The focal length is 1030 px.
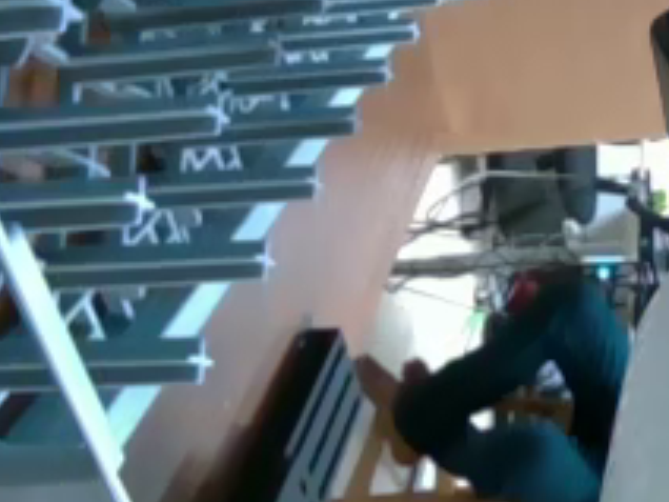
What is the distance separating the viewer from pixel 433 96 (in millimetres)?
905

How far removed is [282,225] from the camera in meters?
0.61

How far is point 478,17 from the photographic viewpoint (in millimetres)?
855

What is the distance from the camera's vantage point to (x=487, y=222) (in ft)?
11.12

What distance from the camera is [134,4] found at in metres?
0.44

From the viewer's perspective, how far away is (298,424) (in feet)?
1.85

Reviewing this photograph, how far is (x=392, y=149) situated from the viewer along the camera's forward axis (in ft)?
2.61

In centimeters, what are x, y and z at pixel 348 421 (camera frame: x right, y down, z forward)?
(1.2, 10.3, 63.8)

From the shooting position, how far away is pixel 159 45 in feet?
1.43

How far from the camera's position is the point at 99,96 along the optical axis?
0.43 meters
